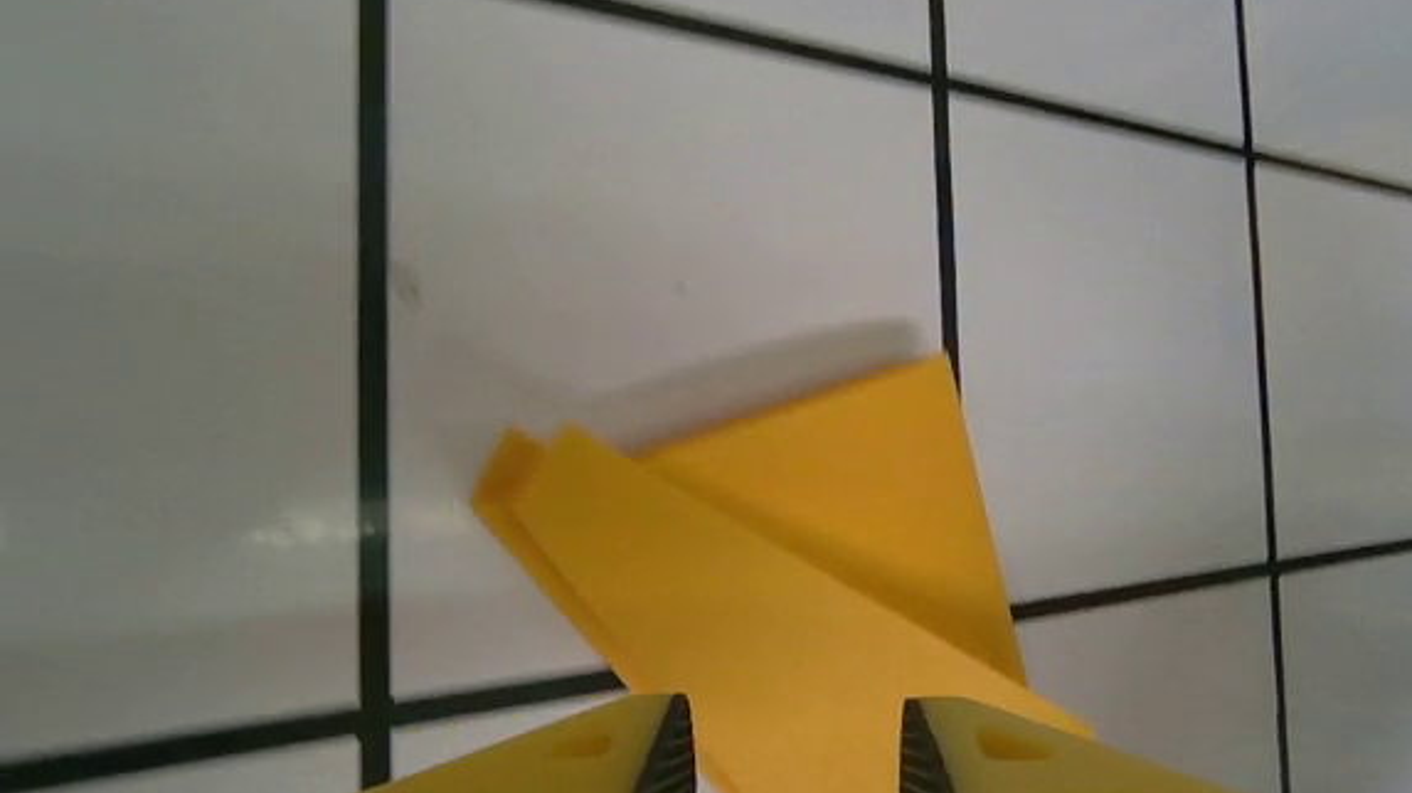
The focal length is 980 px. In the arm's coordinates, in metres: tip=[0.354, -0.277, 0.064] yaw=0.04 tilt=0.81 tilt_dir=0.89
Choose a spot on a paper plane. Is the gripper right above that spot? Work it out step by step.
Paper plane: pixel (789, 577)
Going straight down, the gripper lands at: (581, 661)
Error right in the image ≈ 0.029 m
Error up in the image ≈ 0.012 m
Image right, in the arm's axes = (cos(yaw), sin(yaw)) = (cos(0.04), sin(0.04)) = (0.999, 0.040)
Image up, in the arm's axes = (-sin(yaw), cos(yaw)) = (-0.040, 0.999)
Move = error right · image right + error up · image up = 0.029 · (0.999, 0.040) + 0.012 · (-0.040, 0.999) = (0.028, 0.013) m
New position = tip + move = (0.354, -0.277) + (0.028, 0.013) = (0.382, -0.264) m
Length of the move = √(0.028² + 0.013²) = 0.031 m
Lined up (within 0.02 m)? 0.031 ≥ 0.02, so no
